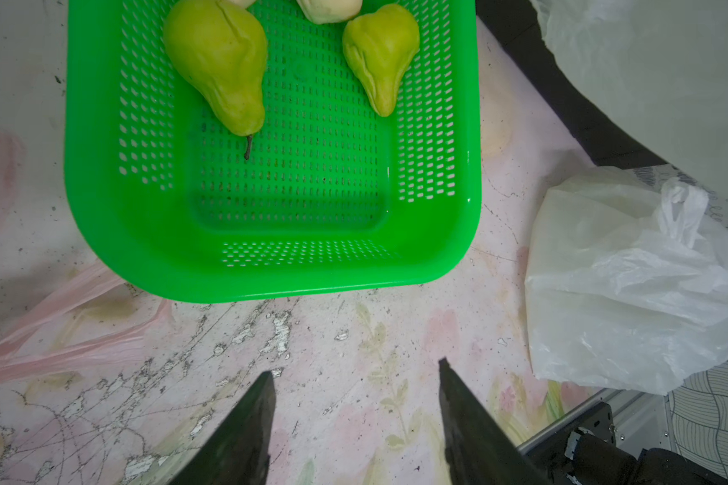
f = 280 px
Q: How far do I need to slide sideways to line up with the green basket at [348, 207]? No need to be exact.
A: Maybe 0.01 meters left.
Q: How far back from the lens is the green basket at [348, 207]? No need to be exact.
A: Looks like 0.29 meters.
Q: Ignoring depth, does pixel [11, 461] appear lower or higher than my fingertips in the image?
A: Pixel [11, 461] is lower in the image.
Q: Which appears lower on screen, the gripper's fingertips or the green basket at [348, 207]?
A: The gripper's fingertips are lower in the frame.
